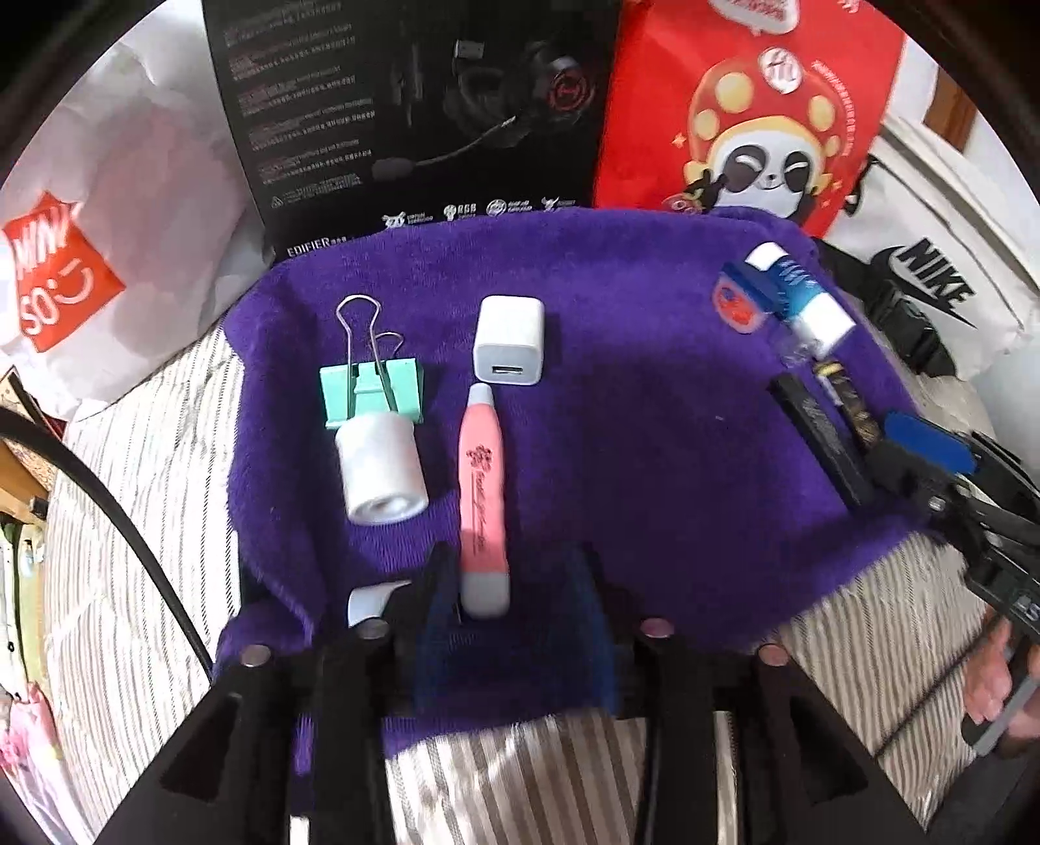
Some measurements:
How long is the white cube charger physically? Answer in a sentence.
At full length, the white cube charger measures close to 3.7 centimeters.

What's the actual width across the pink pen-shaped plastic tube? Answer in a sentence.
To fit around the pink pen-shaped plastic tube, the fingers should spread 1.5 centimeters.

From this photo, how wide is the white cube charger? Answer in a sentence.
The physical width of the white cube charger comes out to 2.7 centimeters.

Depth of the pink pen-shaped plastic tube from the viewer? Answer in a sentence.
The distance from the camera to the pink pen-shaped plastic tube comes out to 13.2 centimeters.

what depth is the purple terry towel at
Answer in a sentence.
Along the camera's viewing axis, the purple terry towel is 15.4 centimeters out.

Could you estimate how far the mint binder clip is from the camera? Answer in a sentence.
The distance from the camera to the mint binder clip comes out to 15.0 centimeters.

